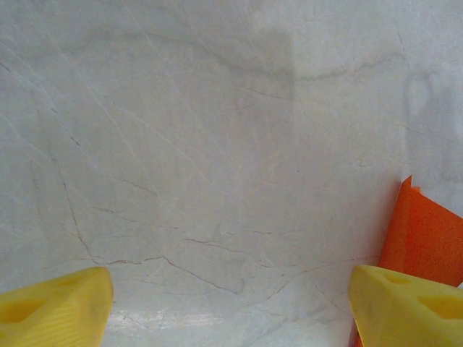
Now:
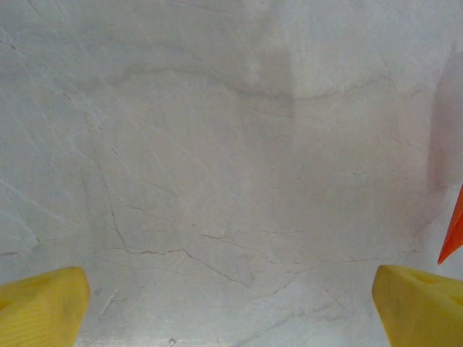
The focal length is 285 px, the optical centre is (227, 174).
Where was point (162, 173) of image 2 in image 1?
[136, 167]
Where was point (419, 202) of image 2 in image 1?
[423, 194]
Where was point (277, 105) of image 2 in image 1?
[277, 85]
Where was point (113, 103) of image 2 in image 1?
[71, 77]
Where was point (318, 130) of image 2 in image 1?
[323, 115]
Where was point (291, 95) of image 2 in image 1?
[294, 72]
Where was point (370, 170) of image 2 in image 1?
[376, 161]
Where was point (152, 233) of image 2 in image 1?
[124, 239]
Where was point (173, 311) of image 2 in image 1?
[152, 326]
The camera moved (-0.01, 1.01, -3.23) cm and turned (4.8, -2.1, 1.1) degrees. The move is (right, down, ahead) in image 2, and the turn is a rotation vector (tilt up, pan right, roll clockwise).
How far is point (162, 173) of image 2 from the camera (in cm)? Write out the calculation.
Match in image 1: (136, 167)
Lens distortion: small
Corrected for the turn = (136, 167) rotated by (-4.8, 2.1, -1.1) degrees = (147, 192)
Parallax in y = 192 - 173 = 19 px
Pixels from centre = 192 - 174 = 18 px
Depth = (focal length * move down - pixels from centre * move ahead) / parallax = (285 * 1.01 - 18 * (-3.23)) / 19 = (287.85 - (-58.14)) / 19 = 345.99 / 19 = 18.2 cm
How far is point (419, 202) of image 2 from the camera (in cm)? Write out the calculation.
Match in image 1: (423, 194)
Lens distortion: small
Corrected for the turn = (423, 194) rotated by (-4.8, 2.1, -1.1) degrees = (441, 215)
Parallax in x = 441 - 419 = 22 px
Pixels from centre = 441 - 227 = 214 px
Depth = (focal length * move right - pixels from centre * move ahead) / parallax = (285 * (-0.01) - 214 * (-3.23)) / 22 = (-2.85 - (-691.22)) / 22 = 688.37 / 22 = 31.3 cm
